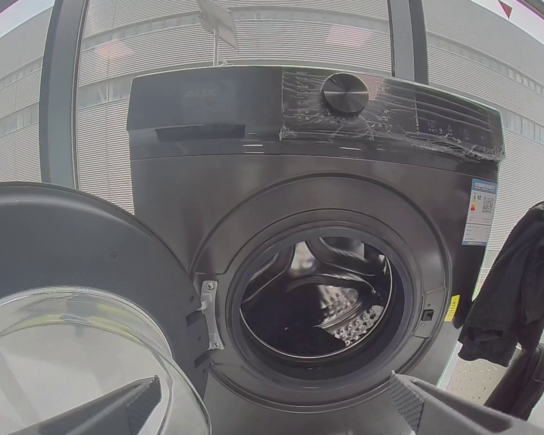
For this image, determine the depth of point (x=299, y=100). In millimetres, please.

About 306 mm.

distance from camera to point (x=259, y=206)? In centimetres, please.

Maybe 33.7 cm.

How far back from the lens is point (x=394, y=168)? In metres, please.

The camera is 0.324 m from point (x=394, y=168).

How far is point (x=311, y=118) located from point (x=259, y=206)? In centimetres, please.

~13.4 cm

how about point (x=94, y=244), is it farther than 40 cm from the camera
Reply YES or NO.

NO

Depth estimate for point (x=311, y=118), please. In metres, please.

Close to 0.306 m.

